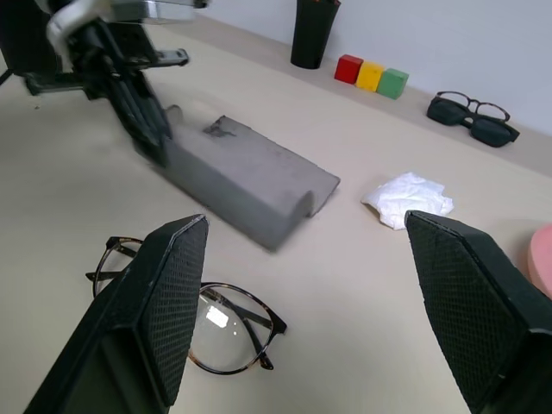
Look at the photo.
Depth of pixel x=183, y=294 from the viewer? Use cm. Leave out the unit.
7.9

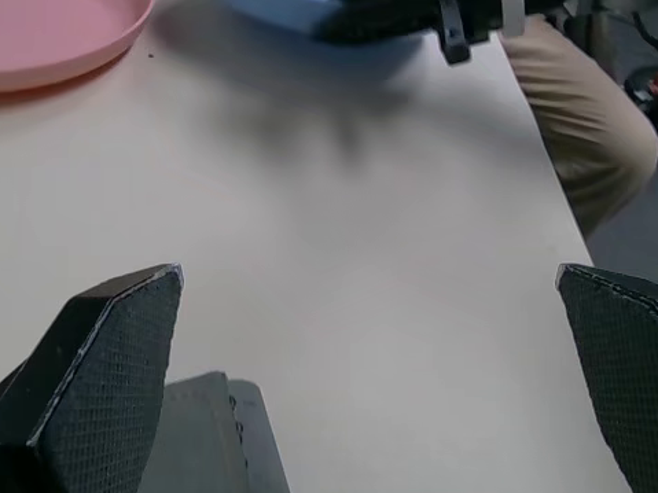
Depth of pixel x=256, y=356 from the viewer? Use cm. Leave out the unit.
21.2

